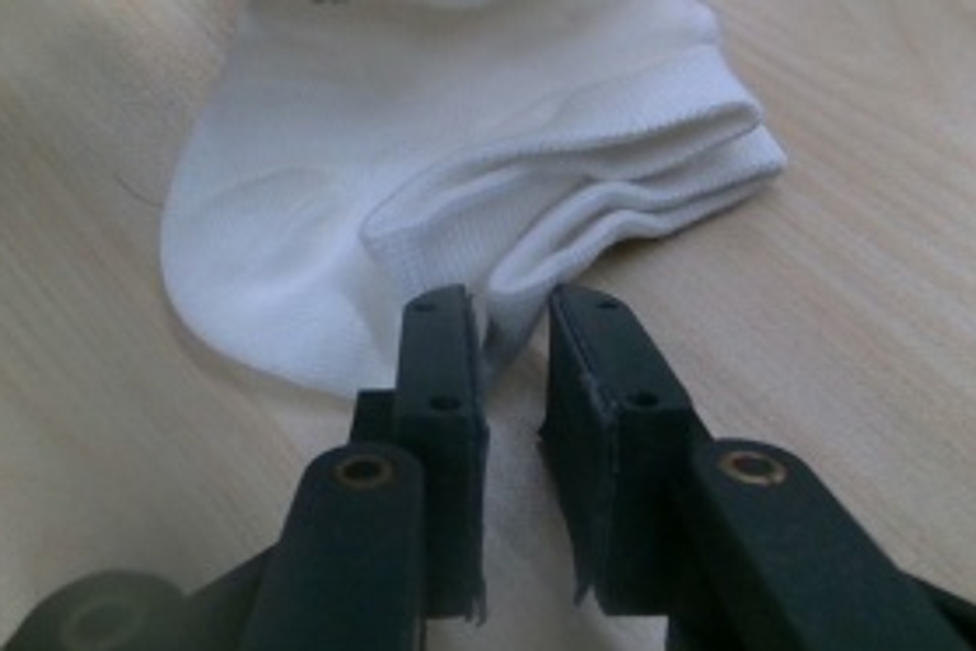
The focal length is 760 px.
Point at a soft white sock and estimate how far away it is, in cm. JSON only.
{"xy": [435, 145], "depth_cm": 12.2}
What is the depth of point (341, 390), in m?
0.103
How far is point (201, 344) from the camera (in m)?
0.115
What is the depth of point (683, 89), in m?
0.114
